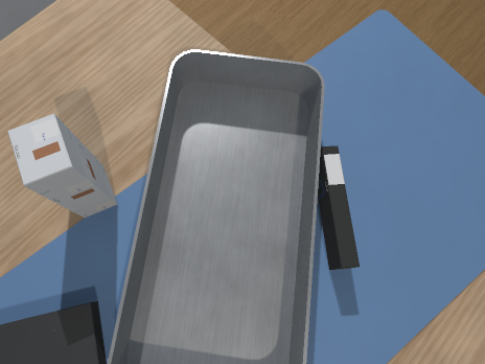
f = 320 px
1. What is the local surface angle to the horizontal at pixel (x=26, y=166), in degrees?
0
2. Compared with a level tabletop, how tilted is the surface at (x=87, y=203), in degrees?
90
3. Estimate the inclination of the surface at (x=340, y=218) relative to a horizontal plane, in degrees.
1
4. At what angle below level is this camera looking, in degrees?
71
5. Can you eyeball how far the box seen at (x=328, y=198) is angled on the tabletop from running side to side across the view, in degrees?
85
